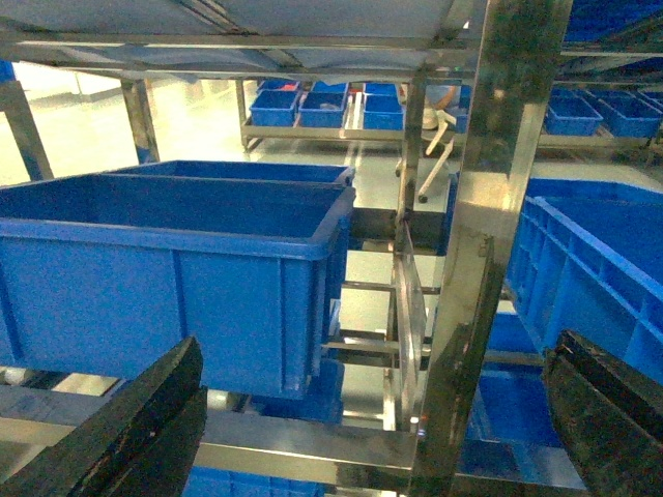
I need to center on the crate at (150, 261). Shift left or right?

left

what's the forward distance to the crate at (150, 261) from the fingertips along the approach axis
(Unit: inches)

10.2 inches

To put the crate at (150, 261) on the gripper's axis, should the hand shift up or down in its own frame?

down

